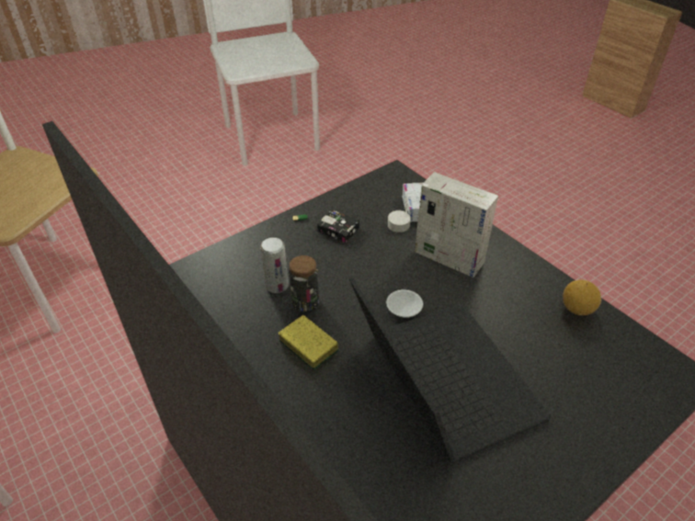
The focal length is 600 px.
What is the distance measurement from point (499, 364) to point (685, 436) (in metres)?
1.050

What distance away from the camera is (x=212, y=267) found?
1478mm

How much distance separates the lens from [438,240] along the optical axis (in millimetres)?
1445

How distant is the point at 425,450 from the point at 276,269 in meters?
0.511

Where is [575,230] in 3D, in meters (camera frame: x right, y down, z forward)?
(0.997, -0.133, 2.625)

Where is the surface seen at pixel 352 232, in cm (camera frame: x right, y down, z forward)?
(1.3, -7.2, 155.7)

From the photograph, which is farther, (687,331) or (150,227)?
(150,227)

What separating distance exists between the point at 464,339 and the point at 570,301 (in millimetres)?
256

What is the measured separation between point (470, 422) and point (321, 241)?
617 millimetres

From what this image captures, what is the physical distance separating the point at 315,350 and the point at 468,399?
32.5 cm

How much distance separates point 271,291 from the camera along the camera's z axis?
140.8 cm

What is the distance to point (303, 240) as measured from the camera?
1551 mm

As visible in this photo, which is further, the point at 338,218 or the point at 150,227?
the point at 150,227

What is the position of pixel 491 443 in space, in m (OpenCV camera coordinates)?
(0.268, 0.341, 1.117)

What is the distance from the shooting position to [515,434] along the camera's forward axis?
3.717 feet

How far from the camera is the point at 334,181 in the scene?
289.2 centimetres

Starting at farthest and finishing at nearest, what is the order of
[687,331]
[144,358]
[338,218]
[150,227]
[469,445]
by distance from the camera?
[150,227]
[687,331]
[338,218]
[144,358]
[469,445]

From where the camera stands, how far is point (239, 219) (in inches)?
105.79

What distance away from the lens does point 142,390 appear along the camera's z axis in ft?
6.666

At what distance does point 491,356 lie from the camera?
1262mm

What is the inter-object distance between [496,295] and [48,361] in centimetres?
159.6

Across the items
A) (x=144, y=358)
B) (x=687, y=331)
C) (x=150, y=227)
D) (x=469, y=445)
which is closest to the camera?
(x=469, y=445)

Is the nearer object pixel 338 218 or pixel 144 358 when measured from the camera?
pixel 144 358
